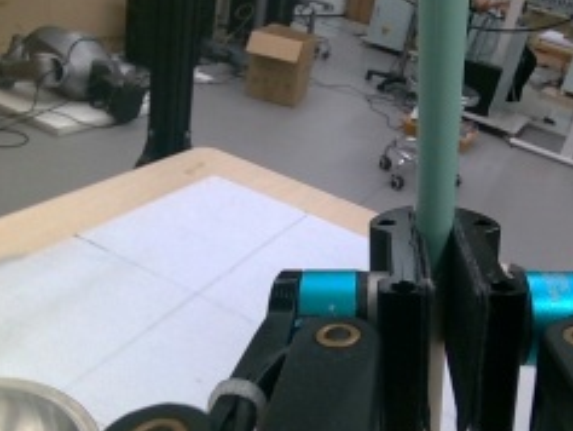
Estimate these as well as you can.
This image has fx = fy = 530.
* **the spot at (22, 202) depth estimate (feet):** 5.9
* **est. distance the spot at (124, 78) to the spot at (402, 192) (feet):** 4.2
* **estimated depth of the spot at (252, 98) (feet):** 10.3
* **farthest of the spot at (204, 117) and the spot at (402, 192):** spot at (204, 117)
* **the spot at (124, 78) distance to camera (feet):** 7.9
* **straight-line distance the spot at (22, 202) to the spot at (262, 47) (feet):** 5.2
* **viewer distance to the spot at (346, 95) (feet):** 11.7
